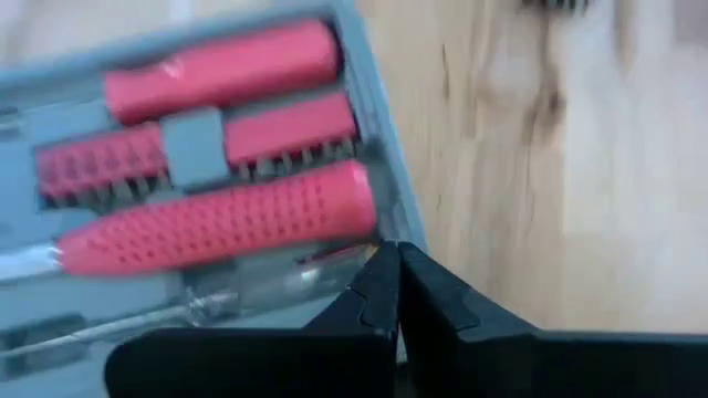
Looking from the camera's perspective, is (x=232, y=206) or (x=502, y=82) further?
(x=502, y=82)

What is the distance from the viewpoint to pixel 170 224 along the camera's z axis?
118 mm

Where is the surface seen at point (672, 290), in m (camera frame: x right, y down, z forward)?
(0.121, 0.034, 0.136)

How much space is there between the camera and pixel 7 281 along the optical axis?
124mm

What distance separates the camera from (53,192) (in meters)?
0.125

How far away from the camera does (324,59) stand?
129 mm

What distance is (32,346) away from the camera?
122mm

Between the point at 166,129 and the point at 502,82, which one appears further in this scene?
the point at 502,82

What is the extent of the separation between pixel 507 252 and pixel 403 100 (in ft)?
0.255

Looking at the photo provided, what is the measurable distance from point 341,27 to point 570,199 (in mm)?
115

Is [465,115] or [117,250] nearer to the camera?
[117,250]

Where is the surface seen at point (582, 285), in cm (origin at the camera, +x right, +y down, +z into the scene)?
(8.7, 3.2, 13.7)

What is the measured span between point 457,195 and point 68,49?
0.627 feet

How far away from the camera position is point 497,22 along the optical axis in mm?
166

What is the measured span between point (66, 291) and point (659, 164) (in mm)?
234

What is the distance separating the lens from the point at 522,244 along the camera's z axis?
0.142m

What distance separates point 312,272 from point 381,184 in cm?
3.9

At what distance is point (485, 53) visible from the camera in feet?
0.533

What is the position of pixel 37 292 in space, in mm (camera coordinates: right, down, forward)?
(-112, 32, 124)

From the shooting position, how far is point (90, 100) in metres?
0.140

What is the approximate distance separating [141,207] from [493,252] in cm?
13.3
